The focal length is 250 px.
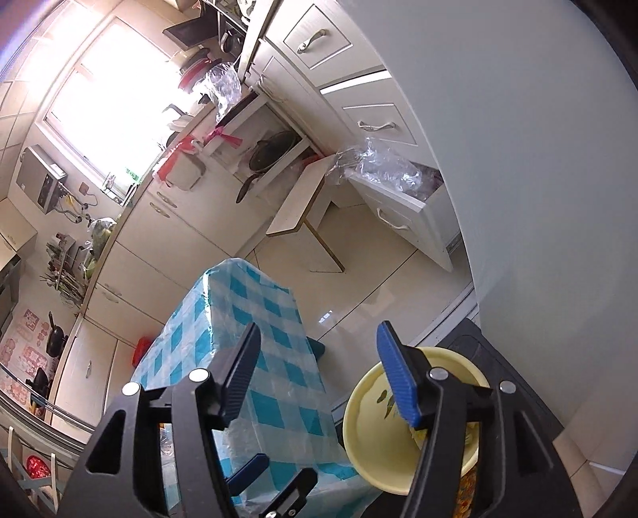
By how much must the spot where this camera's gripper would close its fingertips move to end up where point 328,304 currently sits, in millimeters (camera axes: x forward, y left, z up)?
(702, -32, -89)

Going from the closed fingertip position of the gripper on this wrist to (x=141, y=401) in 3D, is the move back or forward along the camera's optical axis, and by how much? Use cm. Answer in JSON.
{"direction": "back", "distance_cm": 7.3}

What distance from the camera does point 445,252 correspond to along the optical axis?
0.478 meters

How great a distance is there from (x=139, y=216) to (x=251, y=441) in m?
1.308

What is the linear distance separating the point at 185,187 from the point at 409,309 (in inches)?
42.30

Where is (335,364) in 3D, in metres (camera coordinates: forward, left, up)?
(0.681, -0.047, -0.285)

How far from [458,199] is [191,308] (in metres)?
0.504

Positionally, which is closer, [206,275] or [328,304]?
[206,275]

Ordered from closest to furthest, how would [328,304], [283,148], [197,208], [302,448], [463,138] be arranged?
[463,138] < [302,448] < [328,304] < [283,148] < [197,208]

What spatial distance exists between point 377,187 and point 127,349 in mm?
1915

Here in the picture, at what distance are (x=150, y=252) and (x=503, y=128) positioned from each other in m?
1.529

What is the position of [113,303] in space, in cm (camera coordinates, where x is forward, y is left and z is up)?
(120.1, 137.7, -24.1)

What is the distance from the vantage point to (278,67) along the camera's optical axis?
520 millimetres

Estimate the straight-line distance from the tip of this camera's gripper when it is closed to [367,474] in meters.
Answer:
0.278

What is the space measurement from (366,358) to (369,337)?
0.060 metres

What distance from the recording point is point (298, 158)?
101.1cm

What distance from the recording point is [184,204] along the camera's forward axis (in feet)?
3.684

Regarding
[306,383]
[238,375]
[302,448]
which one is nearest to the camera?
[238,375]

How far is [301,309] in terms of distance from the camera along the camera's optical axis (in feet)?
2.952

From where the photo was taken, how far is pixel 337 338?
728mm

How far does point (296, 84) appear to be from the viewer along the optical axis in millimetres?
547

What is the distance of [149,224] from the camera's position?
109.8cm

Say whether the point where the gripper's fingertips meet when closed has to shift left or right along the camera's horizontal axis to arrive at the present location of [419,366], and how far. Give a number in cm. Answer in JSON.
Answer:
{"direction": "right", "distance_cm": 3.6}

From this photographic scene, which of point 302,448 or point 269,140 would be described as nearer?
point 302,448

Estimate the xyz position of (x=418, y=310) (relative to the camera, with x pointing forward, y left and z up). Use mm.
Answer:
(614, -268, -115)

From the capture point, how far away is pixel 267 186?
104.2cm

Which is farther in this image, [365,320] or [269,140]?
[269,140]
